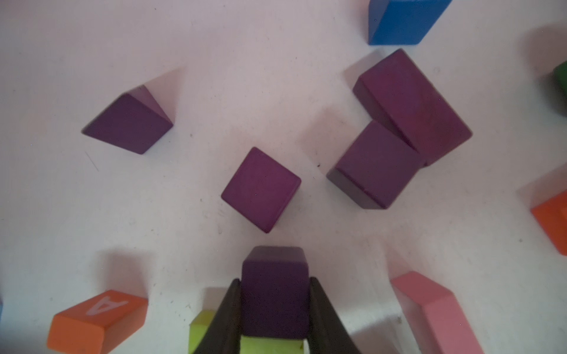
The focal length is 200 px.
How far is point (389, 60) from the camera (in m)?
0.112
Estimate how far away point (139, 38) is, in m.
0.154
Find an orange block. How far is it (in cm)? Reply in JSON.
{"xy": [95, 321], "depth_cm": 10.1}
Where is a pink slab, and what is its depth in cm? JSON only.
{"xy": [438, 312], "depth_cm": 8.4}
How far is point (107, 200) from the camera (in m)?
0.139
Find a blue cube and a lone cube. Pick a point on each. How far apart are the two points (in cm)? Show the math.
Blue cube: pixel (401, 22), depth ≈ 11.3 cm
Lone cube: pixel (261, 188), depth ≈ 9.9 cm
Offset in the image plane ≈ 11.9 cm
Depth offset = 11.3 - 9.9 = 1.4 cm
Straight-line distance = √(offset in the image plane² + depth offset²) = √(11.9² + 1.4²) = 12.0 cm
